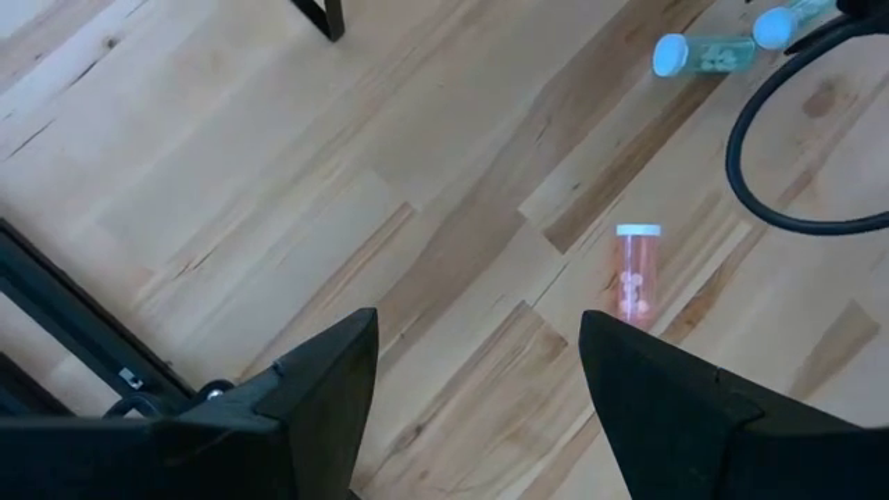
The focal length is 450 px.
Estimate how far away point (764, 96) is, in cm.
31.5
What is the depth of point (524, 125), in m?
0.30
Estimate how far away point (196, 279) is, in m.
0.27
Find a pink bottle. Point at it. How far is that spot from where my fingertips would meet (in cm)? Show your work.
Where the fingertips would meet: pixel (489, 332), depth ≈ 11.0 cm
Pink bottle: pixel (636, 271), depth ≈ 29.9 cm
Forward = object depth - fingertip depth = 29.9 - 11.0 = 18.9 cm
Right of the fingertips ≈ 11.6 cm
Down from the fingertips ≈ -0.7 cm
Distance = sqrt(forward^2 + right^2 + down^2) = sqrt(18.9^2 + 11.6^2 + (-0.7)^2) = 22.2 cm
